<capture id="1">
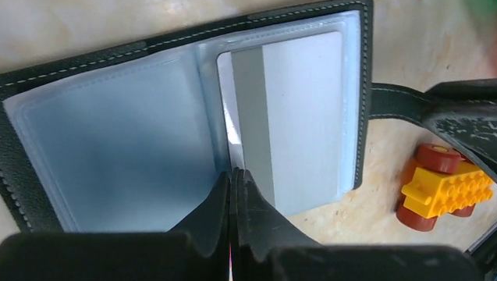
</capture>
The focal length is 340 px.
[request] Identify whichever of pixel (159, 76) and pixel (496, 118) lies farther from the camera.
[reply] pixel (496, 118)
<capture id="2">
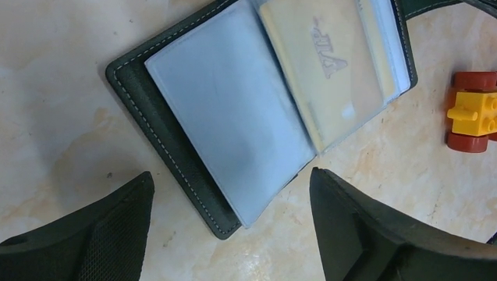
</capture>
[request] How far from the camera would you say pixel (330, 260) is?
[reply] 12.5 cm
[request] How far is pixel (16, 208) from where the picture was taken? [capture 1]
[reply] 11.0 cm
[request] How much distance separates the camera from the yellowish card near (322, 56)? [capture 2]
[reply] 17.5 cm
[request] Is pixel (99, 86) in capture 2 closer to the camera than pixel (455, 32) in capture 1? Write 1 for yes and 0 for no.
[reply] 1
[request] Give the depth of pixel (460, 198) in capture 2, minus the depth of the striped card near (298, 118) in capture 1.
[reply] 16.8 cm
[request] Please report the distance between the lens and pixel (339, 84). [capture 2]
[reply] 18.5 cm
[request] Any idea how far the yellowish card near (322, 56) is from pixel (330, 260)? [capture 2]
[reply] 10.1 cm
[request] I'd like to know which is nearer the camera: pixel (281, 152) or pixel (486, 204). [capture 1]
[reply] pixel (281, 152)
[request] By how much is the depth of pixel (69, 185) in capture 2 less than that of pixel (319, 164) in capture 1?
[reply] 3.5 cm
